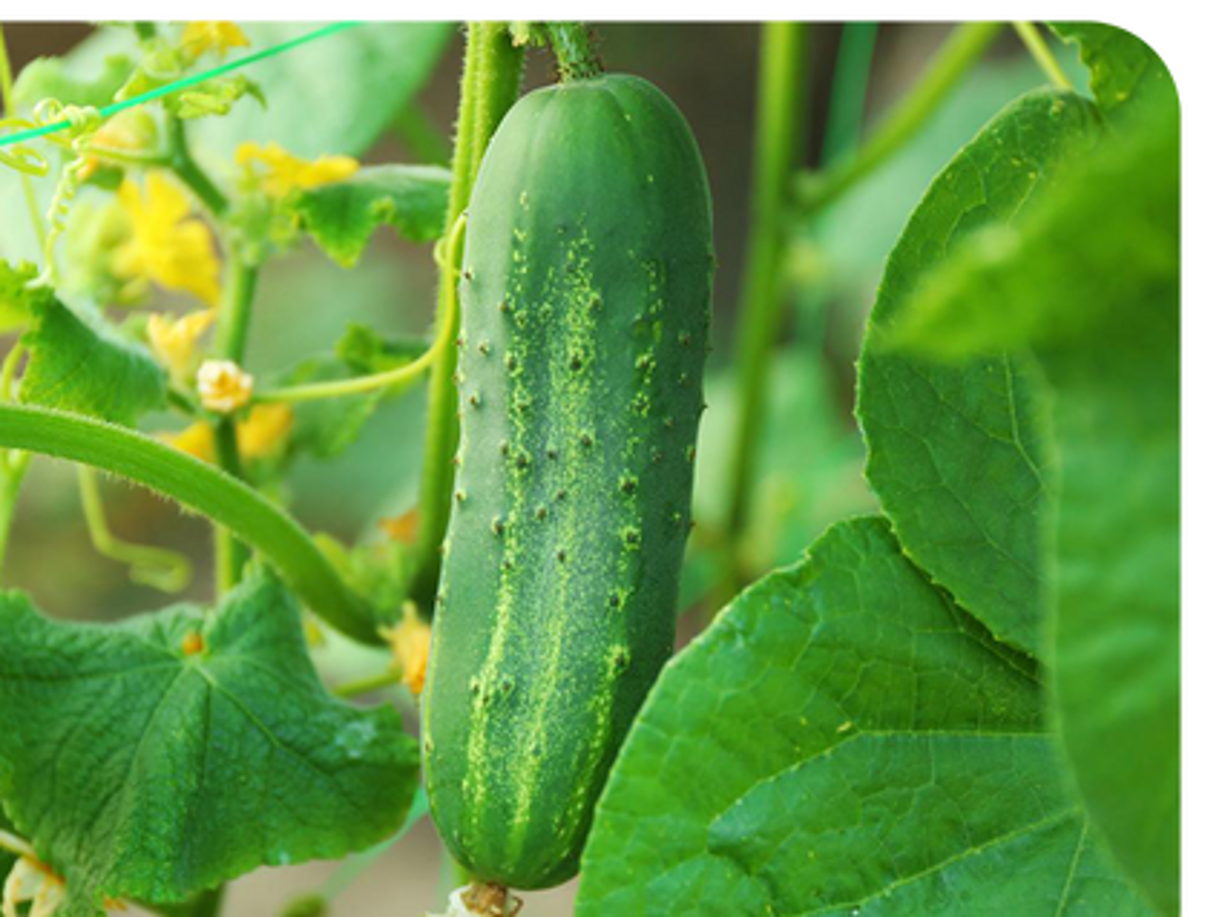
[request] What does the cucumber at column 567, row 467 measure lengthwise in millimeters? A rough figure will do.
[reply] 128
[request] What's the cucumber at column 567, row 467's width in millimeters? A rough figure will do.
[reply] 36
